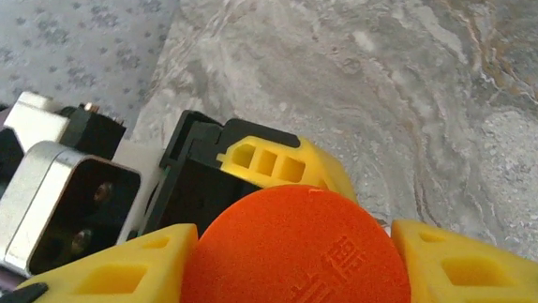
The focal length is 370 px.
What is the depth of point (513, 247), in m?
0.226
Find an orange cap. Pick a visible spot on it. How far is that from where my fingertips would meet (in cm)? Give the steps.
Where the fingertips would meet: at (292, 241), depth ≈ 9.3 cm
Orange cap: at (293, 256), depth ≈ 8.0 cm
Forward = object depth − fingertip depth = 8.0 − 9.3 = -1.3 cm
Right of the fingertips ≈ 0.0 cm
Down from the fingertips ≈ -0.2 cm
Straight-line distance = √(forward² + right² + down²) = √((-1.3)² + 0.0² + (-0.2)²) = 1.3 cm
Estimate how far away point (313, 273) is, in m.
0.079
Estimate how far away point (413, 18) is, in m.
0.319
